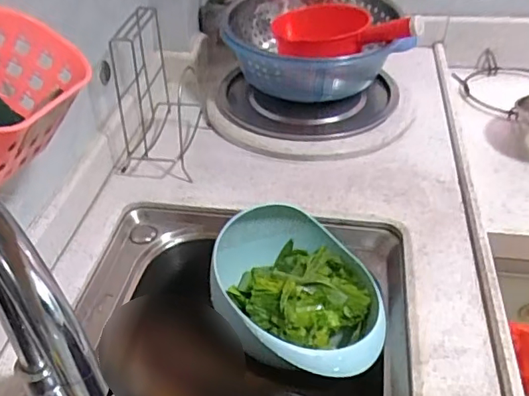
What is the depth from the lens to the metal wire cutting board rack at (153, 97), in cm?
83.3
